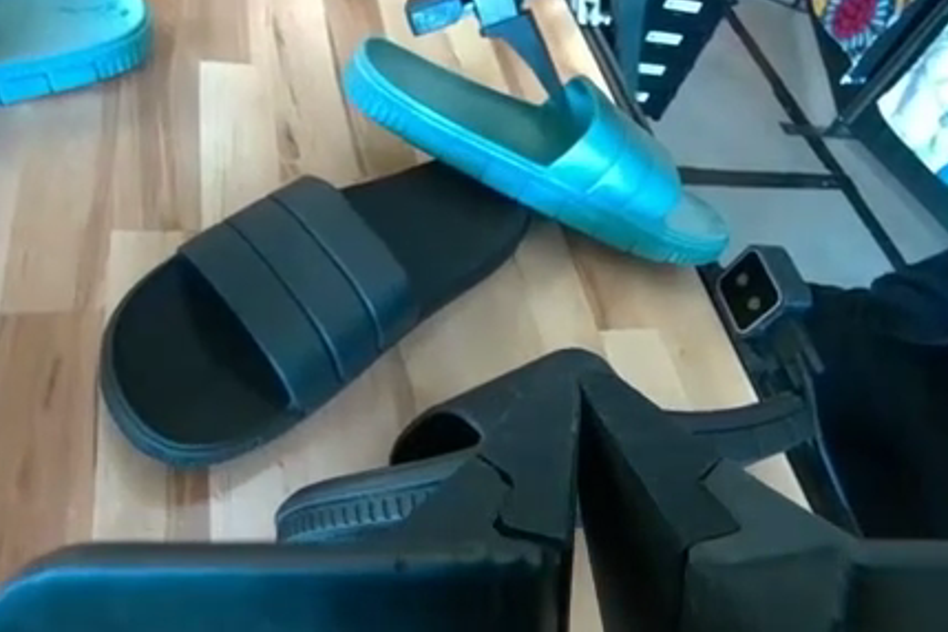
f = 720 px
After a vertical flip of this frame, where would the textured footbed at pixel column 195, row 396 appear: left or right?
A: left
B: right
A
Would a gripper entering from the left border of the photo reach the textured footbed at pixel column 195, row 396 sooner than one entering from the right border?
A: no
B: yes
B
